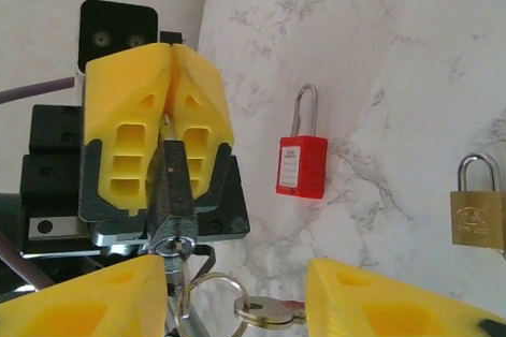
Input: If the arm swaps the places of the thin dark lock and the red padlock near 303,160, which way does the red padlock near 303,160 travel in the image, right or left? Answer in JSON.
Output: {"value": "left"}
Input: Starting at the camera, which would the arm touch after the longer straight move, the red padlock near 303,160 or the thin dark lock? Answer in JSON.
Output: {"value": "the red padlock"}
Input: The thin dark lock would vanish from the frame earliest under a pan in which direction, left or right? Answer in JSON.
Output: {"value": "right"}
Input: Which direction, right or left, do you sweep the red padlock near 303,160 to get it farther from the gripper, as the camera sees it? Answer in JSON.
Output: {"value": "right"}
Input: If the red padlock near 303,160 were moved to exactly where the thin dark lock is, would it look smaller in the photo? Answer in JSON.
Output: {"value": "no"}
